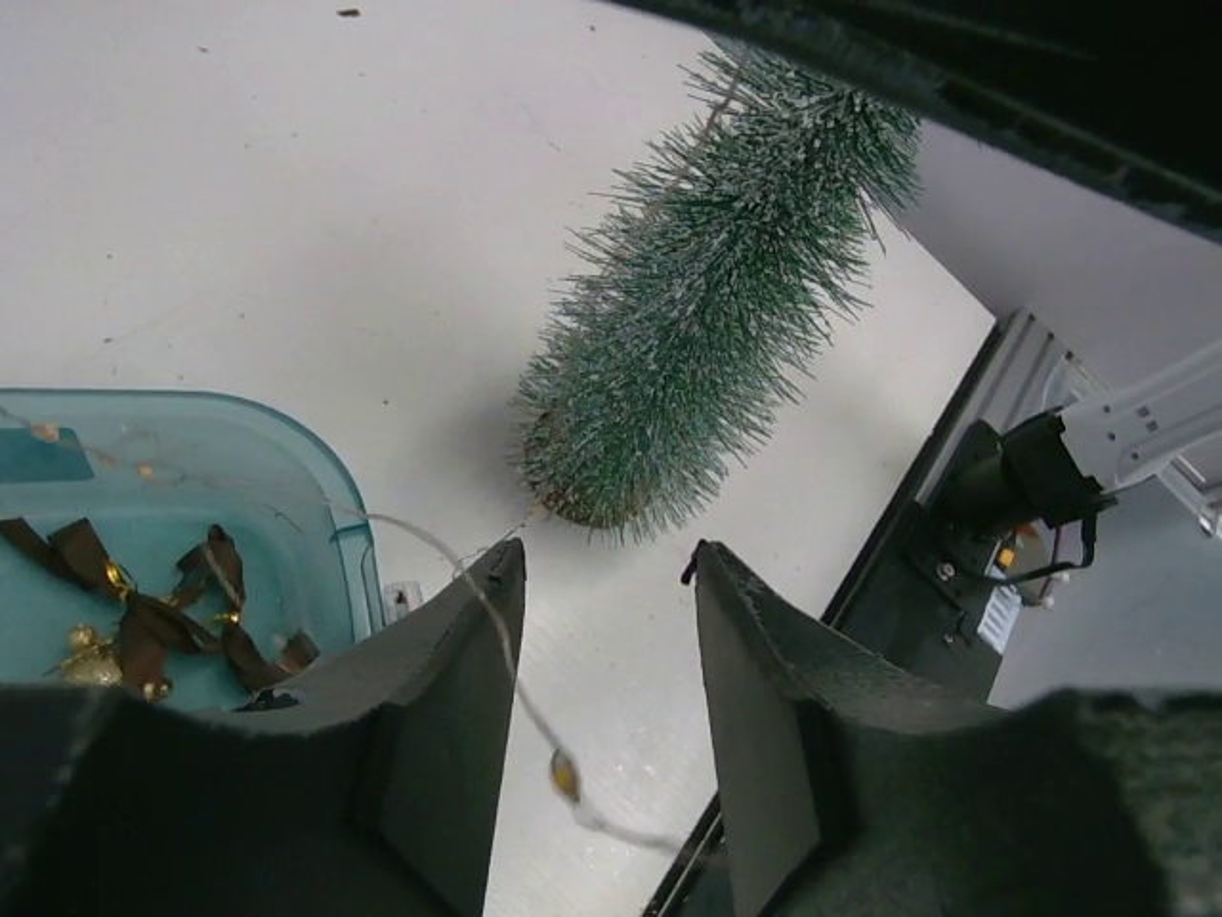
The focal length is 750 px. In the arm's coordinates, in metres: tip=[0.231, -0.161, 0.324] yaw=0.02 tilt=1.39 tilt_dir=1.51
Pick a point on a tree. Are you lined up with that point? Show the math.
Tree: at (728, 249)
Going straight down, the gripper lands at: (607, 556)
Offset right in the image: about 0.075 m
Offset up in the image: about 0.162 m
Image right, in the arm's axes = (cos(yaw), sin(yaw)) = (cos(0.02), sin(0.02)) = (1.000, 0.020)
Image up, in the arm's axes = (-sin(yaw), cos(yaw)) = (-0.020, 1.000)
Move = offset right * image right + offset up * image up = 0.075 * (1.000, 0.020) + 0.162 * (-0.020, 1.000) = (0.072, 0.164) m
Goal = tip + move = (0.231, -0.161) + (0.072, 0.164) = (0.303, 0.003) m
Distance to move = sqrt(0.072^2 + 0.164^2) = 0.179 m
Lined up (within 0.02 m)? 0.179 >= 0.02, so no
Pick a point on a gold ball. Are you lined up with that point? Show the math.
Gold ball: at (104, 669)
Going straight down, the gripper lands at: (607, 556)
Offset right in the image: about -0.128 m
Offset up in the image: about 0.023 m, after correcting for the viewing angle (in raw pixels, the point is below the landing spot)
Image right, in the arm's axes = (cos(yaw), sin(yaw)) = (cos(0.02), sin(0.02)) = (1.000, 0.020)
Image up, in the arm's axes = (-sin(yaw), cos(yaw)) = (-0.020, 1.000)
Move = offset right * image right + offset up * image up = -0.128 * (1.000, 0.020) + 0.023 * (-0.020, 1.000) = (-0.128, 0.020) m
Goal = tip + move = (0.231, -0.161) + (-0.128, 0.020) = (0.103, -0.141) m
Distance to move = sqrt((-0.128)^2 + 0.020^2) = 0.130 m
Lined up (within 0.02 m)? 0.130 >= 0.02, so no
